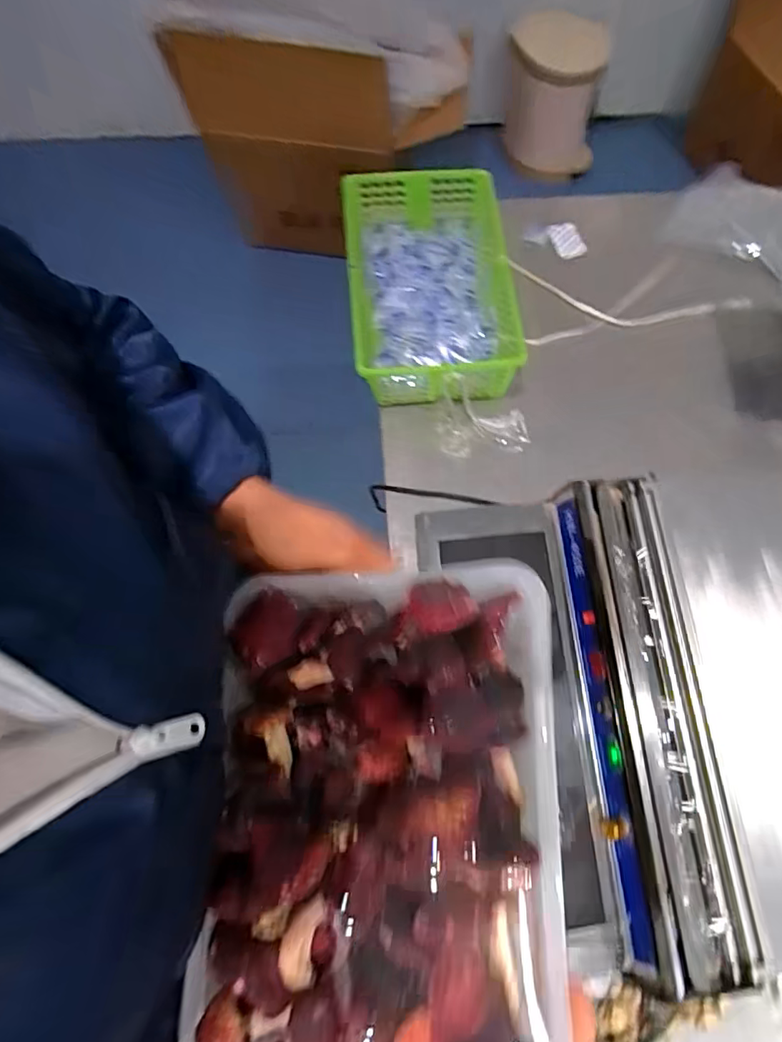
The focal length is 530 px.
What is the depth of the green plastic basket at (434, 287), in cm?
75.7
